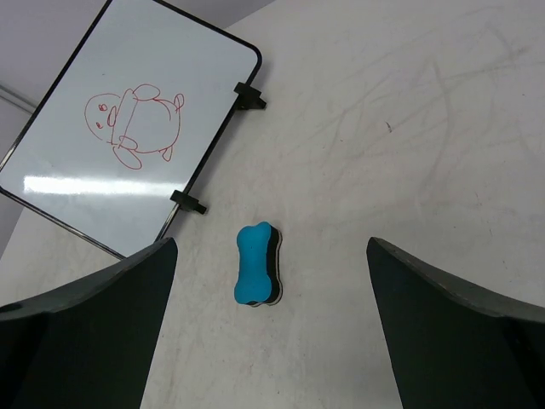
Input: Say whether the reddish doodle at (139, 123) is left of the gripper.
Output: Yes
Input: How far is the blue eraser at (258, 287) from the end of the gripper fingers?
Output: About 142 millimetres
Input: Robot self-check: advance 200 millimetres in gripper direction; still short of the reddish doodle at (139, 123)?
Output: Yes
